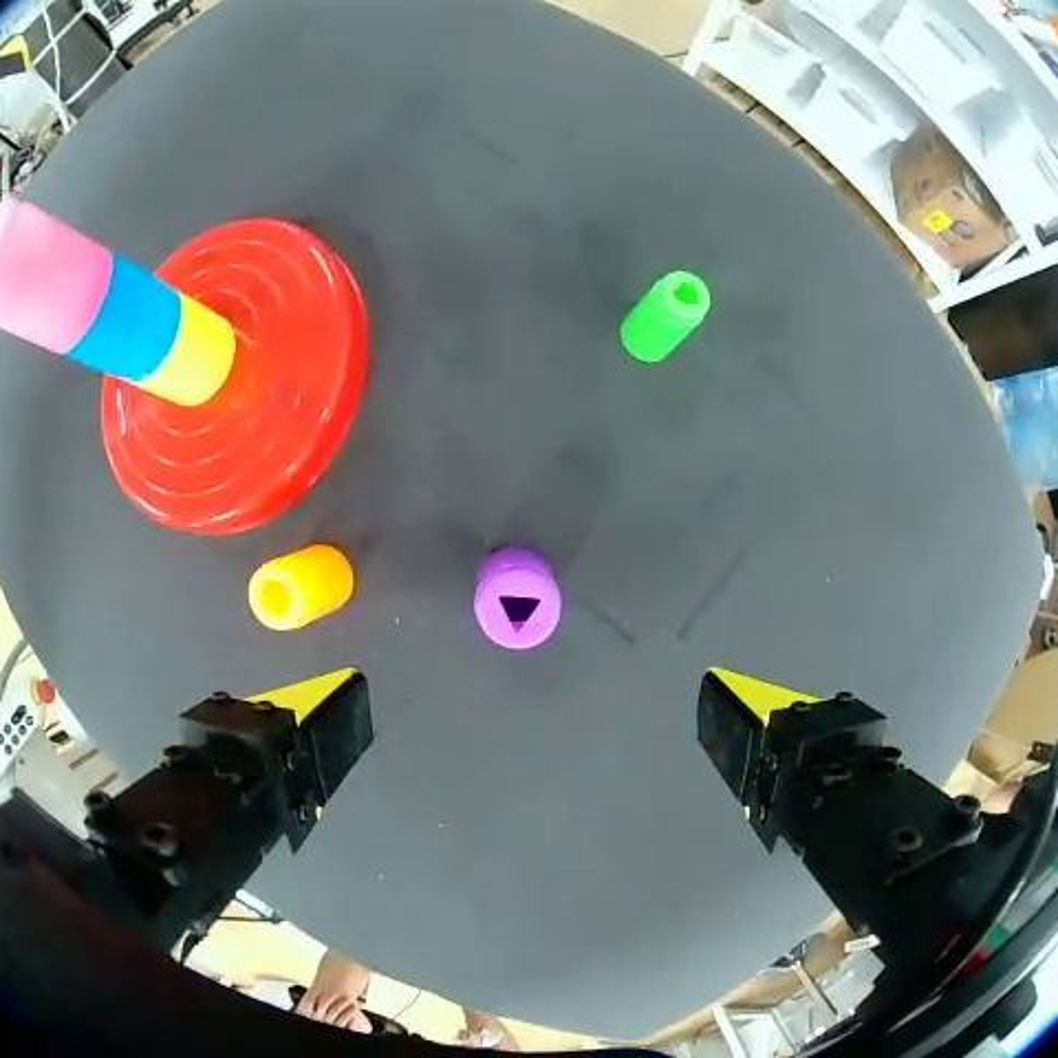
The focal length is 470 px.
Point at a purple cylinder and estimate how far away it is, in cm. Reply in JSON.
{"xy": [519, 594], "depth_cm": 16.3}
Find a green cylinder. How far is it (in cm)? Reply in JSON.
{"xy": [675, 303], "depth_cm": 16.9}
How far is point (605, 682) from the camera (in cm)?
22.3
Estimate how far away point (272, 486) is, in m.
0.182
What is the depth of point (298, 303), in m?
0.179
